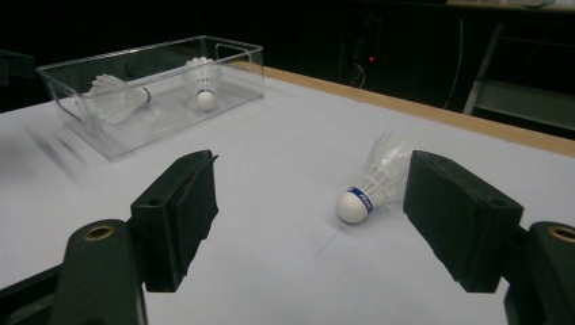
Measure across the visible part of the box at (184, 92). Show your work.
True size ~ 26.4 cm
Endpoints: (61, 116), (262, 77)
Size in the image = sqrt((262 - 61)**2 + (116 - 77)**2) = 205 px
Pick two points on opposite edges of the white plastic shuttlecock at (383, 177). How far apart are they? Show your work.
True size ~ 8.0 cm
Endpoints: (355, 223), (407, 140)
Size in the image = sqrt((407 - 355)**2 + (223 - 140)**2) = 98 px
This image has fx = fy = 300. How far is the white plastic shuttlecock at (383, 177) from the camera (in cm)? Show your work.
Distance from the camera = focal length * true size / size in the image = 300 * 8.0 / 98 = 24.5 cm
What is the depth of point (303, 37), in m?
1.401
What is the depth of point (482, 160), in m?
0.312
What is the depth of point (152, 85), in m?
0.322
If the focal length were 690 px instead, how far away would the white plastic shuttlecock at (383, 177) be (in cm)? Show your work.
Distance from the camera = focal length * true size / size in the image = 690 * 8.0 / 98 = 56.3 cm
